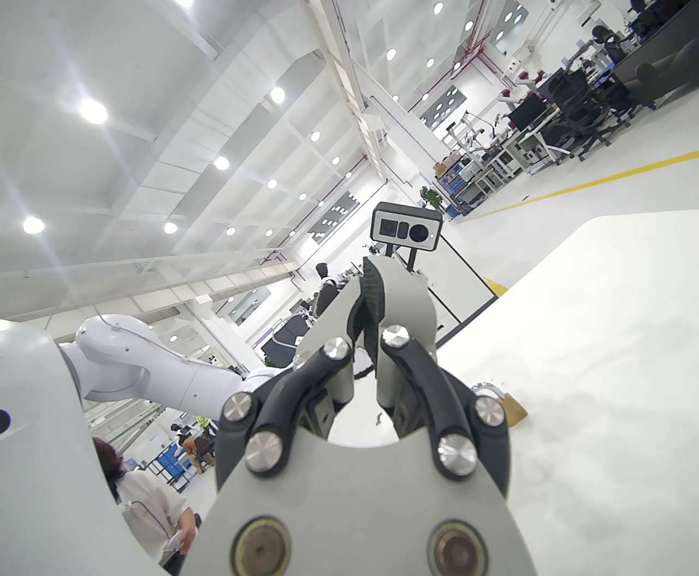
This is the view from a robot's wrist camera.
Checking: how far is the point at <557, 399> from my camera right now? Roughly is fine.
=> It's 28 cm away.
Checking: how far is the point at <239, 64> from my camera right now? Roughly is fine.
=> It's 292 cm away.
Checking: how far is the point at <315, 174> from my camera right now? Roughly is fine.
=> It's 634 cm away.
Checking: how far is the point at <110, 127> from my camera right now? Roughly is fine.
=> It's 253 cm away.
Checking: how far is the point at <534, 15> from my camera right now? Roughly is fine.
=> It's 510 cm away.
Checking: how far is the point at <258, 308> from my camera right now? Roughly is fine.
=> It's 644 cm away.
